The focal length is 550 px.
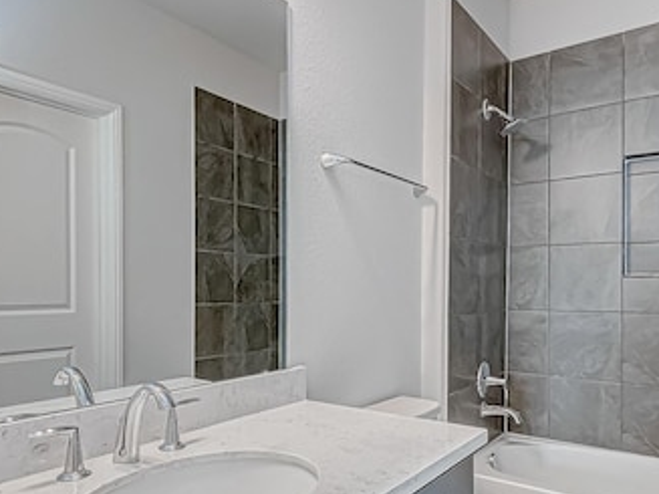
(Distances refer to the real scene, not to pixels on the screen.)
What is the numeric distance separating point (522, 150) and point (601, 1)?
75 cm

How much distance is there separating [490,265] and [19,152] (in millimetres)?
2143

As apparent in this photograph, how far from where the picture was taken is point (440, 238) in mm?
2198

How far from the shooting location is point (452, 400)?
7.30 feet

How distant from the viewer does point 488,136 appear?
2.64m

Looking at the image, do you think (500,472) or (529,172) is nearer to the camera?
(500,472)

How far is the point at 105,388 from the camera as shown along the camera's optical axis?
3.42ft

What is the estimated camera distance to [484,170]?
258 centimetres

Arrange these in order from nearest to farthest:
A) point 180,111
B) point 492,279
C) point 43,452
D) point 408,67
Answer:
point 43,452
point 180,111
point 408,67
point 492,279

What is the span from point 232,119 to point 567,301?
1959mm

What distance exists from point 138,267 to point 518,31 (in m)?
2.51

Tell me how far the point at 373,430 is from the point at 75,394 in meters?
0.59

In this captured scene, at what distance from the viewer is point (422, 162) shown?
225cm

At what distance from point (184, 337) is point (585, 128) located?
2.25 metres

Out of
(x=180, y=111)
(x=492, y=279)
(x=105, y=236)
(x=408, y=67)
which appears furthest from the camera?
(x=492, y=279)

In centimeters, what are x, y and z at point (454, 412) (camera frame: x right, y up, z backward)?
(52, -70, -223)

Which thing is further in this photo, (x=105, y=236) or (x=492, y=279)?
(x=492, y=279)

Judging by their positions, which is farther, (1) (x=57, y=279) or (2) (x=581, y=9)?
(2) (x=581, y=9)

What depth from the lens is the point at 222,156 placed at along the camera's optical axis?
4.48ft

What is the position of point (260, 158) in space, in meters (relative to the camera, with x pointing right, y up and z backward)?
(-0.18, 0.22, -1.45)

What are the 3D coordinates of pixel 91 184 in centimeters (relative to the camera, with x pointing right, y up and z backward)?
(-45, 11, -105)

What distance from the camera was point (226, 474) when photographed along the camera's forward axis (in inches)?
39.7

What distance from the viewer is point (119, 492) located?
867 millimetres
